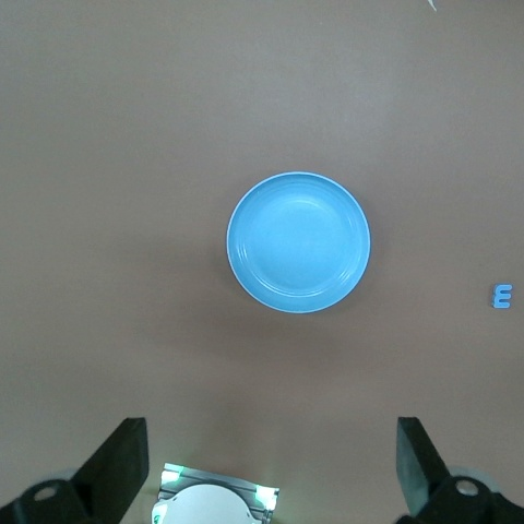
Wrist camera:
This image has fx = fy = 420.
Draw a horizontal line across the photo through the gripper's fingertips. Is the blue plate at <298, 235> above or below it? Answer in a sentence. The blue plate at <298, 235> appears above the gripper's fingertips in the photo.
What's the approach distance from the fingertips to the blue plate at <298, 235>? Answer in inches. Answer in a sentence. Measured along the approach axis, the fingertips are short of the blue plate at <298, 235> by 17.3 in.
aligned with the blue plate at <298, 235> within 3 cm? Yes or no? no
